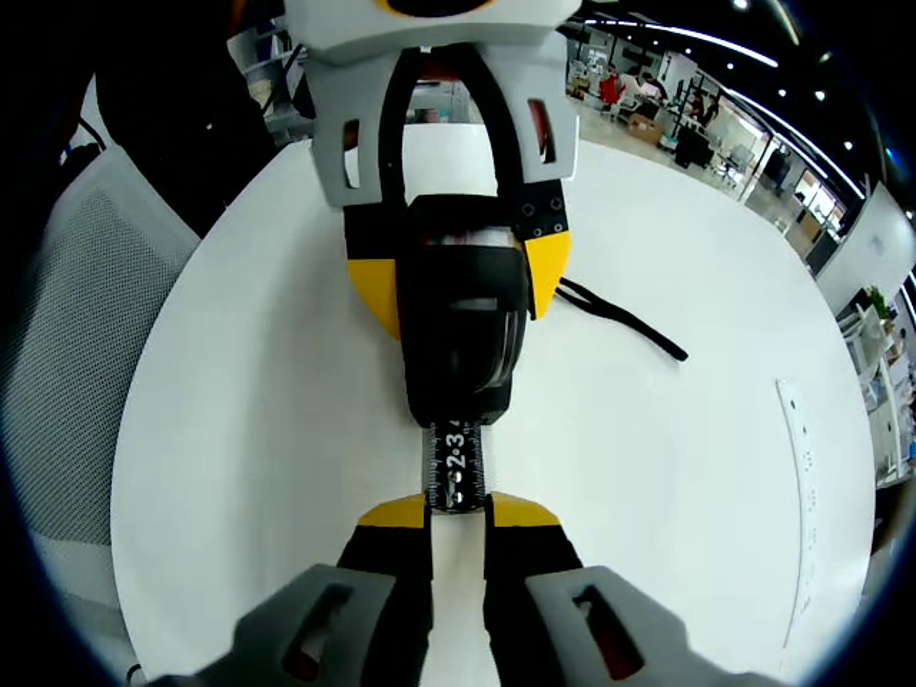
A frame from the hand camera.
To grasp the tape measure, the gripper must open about 0.023 metres.
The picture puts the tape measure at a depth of 0.121 metres.
